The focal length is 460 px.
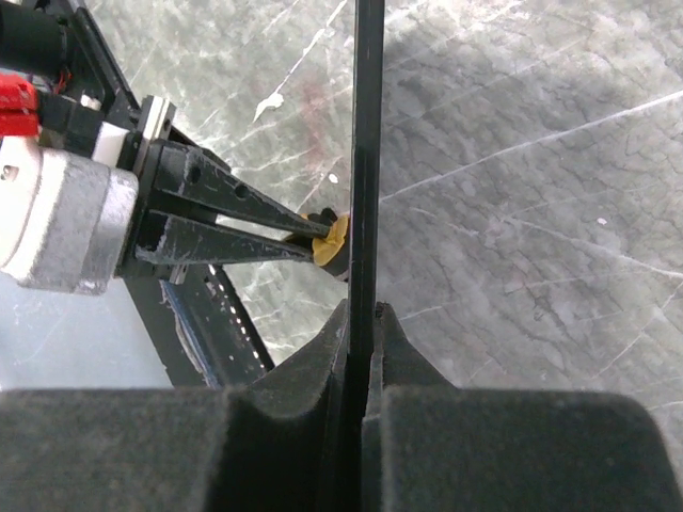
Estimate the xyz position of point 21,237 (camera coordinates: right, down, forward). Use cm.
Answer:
(-9.3, -0.5, 14.3)

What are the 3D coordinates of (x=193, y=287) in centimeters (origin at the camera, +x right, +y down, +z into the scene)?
(-12.8, 2.8, 41.9)

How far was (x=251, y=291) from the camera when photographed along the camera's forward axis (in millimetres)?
377

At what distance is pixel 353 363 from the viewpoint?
95 millimetres

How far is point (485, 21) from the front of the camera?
0.248 m

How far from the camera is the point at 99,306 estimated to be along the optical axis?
1.700 ft

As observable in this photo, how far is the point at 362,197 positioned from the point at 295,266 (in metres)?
0.258

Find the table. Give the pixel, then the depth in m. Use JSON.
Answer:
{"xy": [618, 213], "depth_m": 0.215}

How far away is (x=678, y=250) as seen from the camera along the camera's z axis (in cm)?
20.1

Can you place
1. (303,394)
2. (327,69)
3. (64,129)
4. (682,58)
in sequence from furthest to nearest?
(327,69) > (682,58) > (64,129) > (303,394)

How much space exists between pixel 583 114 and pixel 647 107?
1.12 inches

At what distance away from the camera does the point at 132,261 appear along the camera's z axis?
202 mm

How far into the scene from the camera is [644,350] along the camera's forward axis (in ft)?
0.700

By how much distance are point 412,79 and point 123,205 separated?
0.625 feet

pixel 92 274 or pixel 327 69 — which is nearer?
pixel 92 274

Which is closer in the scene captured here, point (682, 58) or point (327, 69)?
point (682, 58)

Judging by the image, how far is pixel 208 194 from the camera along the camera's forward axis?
217 mm

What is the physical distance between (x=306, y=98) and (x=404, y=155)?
0.091 meters
